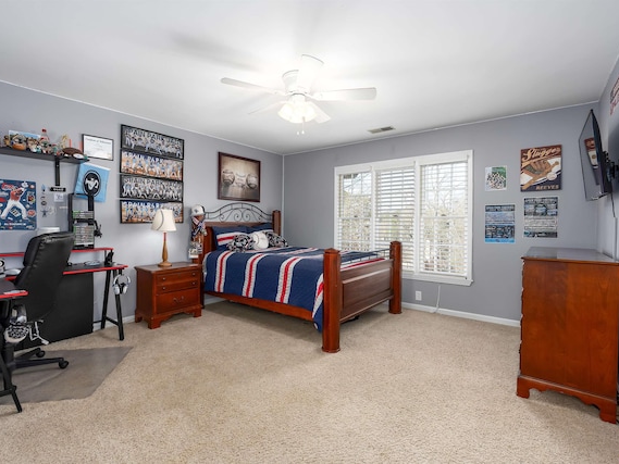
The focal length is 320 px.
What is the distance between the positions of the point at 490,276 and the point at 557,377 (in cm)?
204

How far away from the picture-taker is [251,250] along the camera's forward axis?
459 centimetres

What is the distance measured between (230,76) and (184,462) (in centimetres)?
286

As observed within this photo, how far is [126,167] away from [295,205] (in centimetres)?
284

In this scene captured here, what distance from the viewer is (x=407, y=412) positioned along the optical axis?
2.13m

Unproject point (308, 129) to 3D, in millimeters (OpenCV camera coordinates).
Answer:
(-22, -1416, 4489)

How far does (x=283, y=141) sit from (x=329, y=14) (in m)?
3.19

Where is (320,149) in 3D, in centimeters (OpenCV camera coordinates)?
(18, -143, 560)

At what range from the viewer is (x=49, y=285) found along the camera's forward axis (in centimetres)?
243

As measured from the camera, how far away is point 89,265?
11.0 feet

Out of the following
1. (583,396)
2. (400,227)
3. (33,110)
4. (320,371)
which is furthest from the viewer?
(400,227)

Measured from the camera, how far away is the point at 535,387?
7.42 feet

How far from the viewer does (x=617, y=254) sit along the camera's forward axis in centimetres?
251

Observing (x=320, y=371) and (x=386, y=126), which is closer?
(x=320, y=371)

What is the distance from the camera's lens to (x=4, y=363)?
2.18 meters

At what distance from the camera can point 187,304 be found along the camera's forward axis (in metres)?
4.05

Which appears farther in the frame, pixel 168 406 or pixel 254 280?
pixel 254 280

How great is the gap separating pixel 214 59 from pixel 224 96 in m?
0.76

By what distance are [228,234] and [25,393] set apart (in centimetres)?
289

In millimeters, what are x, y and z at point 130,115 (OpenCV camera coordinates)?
(-2204, -1427, 3922)

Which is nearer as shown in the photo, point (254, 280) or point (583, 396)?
point (583, 396)

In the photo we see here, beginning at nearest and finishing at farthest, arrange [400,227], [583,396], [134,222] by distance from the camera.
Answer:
[583,396] < [134,222] < [400,227]

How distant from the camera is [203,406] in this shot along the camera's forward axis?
7.05ft
